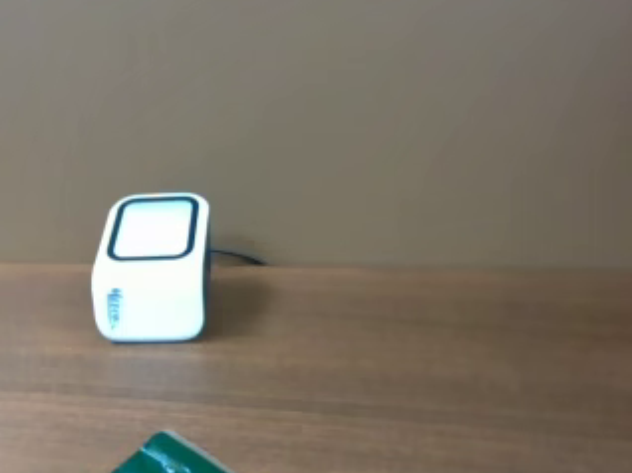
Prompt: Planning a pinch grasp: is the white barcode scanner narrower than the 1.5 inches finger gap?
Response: No

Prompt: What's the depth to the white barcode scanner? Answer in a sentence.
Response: The distance from the camera to the white barcode scanner is 20.6 inches.

